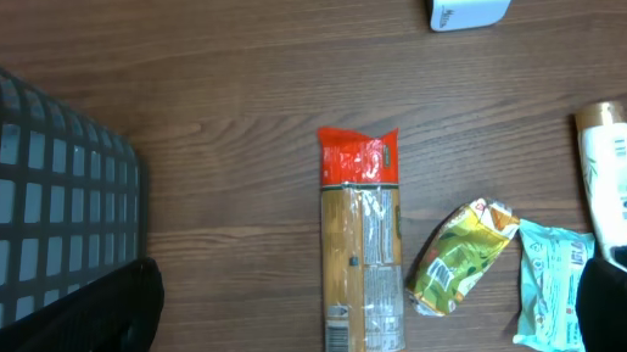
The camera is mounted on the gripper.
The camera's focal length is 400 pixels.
width of the green packet at (476, 232) more than 4 inches? Format: JSON Answer: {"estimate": false}
what's the camera-frame offset from the green packet at (476, 232) to the teal packet at (558, 249) (left/right, up/down, forward/back)? Use inches. Positive means right and down and forward. Format: JSON Answer: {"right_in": 3.5, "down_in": 0.8, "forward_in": 0.3}
